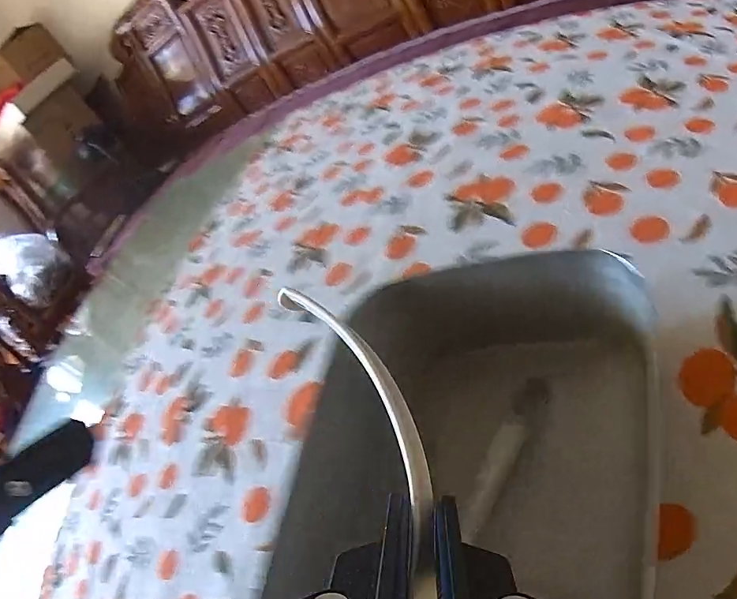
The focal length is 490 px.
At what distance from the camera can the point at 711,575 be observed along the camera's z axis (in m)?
0.108

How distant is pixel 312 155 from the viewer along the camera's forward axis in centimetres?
53.3

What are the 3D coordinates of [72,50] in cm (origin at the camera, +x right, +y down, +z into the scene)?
(-126.5, -112.2, 159.0)

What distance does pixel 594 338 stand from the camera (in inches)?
7.33

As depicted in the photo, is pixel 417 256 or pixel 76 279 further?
pixel 76 279

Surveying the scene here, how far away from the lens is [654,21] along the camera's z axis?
0.384 m

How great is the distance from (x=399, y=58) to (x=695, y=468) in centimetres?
112.2

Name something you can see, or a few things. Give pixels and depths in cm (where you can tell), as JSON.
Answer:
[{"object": "white ladle-like spoon", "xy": [380, 388]}, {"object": "grey metal tray", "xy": [581, 301], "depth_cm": 17.5}]

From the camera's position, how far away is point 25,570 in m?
0.356

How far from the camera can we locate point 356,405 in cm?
19.8

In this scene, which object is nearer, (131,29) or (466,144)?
(466,144)

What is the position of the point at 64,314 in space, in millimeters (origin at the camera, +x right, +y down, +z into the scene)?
(-1110, 1, 1527)

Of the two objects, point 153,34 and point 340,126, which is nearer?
point 340,126

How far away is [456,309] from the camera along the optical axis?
0.204 metres

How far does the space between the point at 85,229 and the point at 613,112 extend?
172.6 centimetres

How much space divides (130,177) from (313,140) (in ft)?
4.657

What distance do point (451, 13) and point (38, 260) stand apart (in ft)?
5.314

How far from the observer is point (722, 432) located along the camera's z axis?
13.7 centimetres
